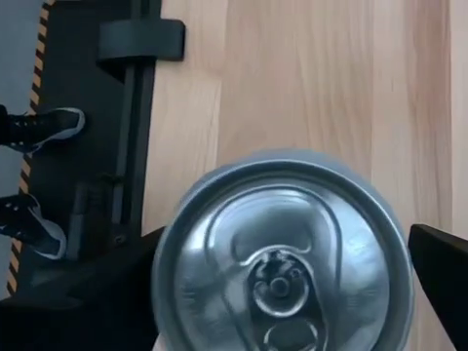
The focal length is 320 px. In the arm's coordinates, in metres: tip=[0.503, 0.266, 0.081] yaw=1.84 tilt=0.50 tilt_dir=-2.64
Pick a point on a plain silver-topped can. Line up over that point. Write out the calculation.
Plain silver-topped can: pixel (283, 267)
Spot straight below the gripper: (299, 231)
Gap right in the picture ~ -0.003 m
Gap up in the picture ~ -0.007 m
Picture right, in the arm's axes = (cos(yaw), sin(yaw)) = (cos(1.84), sin(1.84)) = (-0.266, 0.964)
Picture up, in the arm's axes = (-sin(yaw), cos(yaw)) = (-0.964, -0.266)
Move = gap right * picture right + gap up * picture up = -0.003 * (-0.266, 0.964) + (-0.007) * (-0.964, -0.266) = (0.008, -0.001) m
Target = tip + move = (0.503, 0.266) + (0.008, -0.001) = (0.511, 0.265) m
Length of the move = sqrt(0.008**2 + (-0.001)**2) = 0.008 m
Lined up before the move (within 0.02 m)? 0.008 < 0.02, so yes
